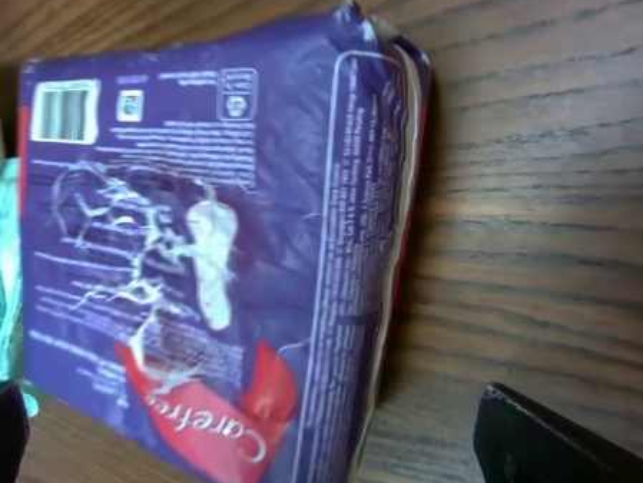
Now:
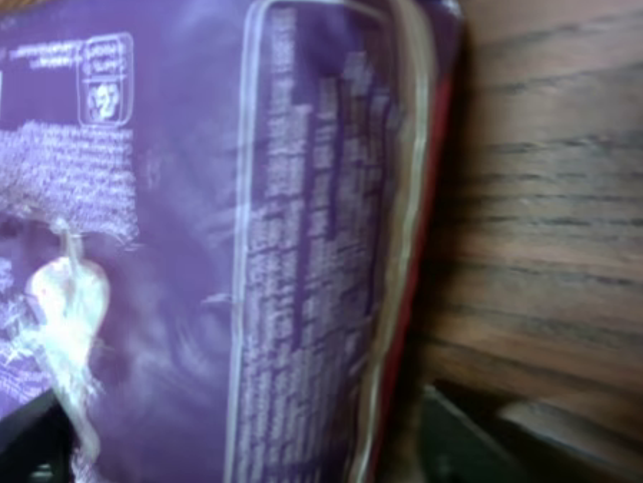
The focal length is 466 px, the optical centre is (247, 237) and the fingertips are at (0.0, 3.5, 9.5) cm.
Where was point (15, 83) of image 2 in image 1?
[158, 96]
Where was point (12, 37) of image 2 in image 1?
[152, 67]
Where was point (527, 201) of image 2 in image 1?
[474, 178]
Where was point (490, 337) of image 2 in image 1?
[453, 268]
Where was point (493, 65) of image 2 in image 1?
[451, 95]
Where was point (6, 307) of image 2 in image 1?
[130, 251]
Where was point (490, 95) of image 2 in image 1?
[450, 113]
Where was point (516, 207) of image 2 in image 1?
[467, 182]
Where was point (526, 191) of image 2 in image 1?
[473, 172]
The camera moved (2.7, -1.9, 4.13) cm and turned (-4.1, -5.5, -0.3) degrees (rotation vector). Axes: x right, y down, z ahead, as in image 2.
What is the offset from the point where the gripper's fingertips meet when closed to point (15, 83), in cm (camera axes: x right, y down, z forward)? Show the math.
In image 1: (158, 96)
Lens distortion: small
Corrected for the turn = (158, 96) rotated by (4.1, 5.5, 0.3) degrees = (203, 61)
Parallax in x = 203 - 15 = 188 px
Pixels from centre = 203 - 247 = -44 px
Depth = (focal length · move right - pixels from centre · move ahead) / parallax = (466 · 2.7 - (-44) · 4.13) / 188 = (1258.2 - (-181.72)) / 188 = 1439.92 / 188 = 7.7 cm
Right of the camera = (x - centre x) · depth / focal length = (15 - 247) · 7.7 / 466 = -3.8 cm
Down from the camera = (y - centre y) · depth / focal length = (83 - 237) · 7.7 / 466 = -2.5 cm
From the fingertips = (right, down, depth) - fingertips = (-3.8, -2.5, 7.7) - (0.0, 3.5, 9.5) = (-3.8, -6.0, -1.8) cm
Would closing now pinch that exact spot? no
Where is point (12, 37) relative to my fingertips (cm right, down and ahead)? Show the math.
In image 1: (152, 67)
Lens distortion: small
Corrected for the turn = (152, 67) rotated by (4.1, 5.5, 0.3) degrees = (197, 31)
Parallax in x = 197 - 12 = 185 px
Pixels from centre = 197 - 247 = -50 px
Depth = (focal length · move right - pixels from centre · move ahead) / parallax = (466 · 2.7 - (-50) · 4.13) / 185 = (1258.2 - (-206.5)) / 185 = 1464.7 / 185 = 7.9 cm
Right of the camera = (x - centre x) · depth / focal length = (12 - 247) · 7.9 / 466 = -4.0 cm
Down from the camera = (y - centre y) · depth / focal length = (37 - 237) · 7.9 / 466 = -3.4 cm
From the fingertips = (right, down, depth) - fingertips = (-4.0, -3.4, 7.9) - (0.0, 3.5, 9.5) = (-4.0, -6.9, -1.6) cm
Would closing now pinch that exact spot? no
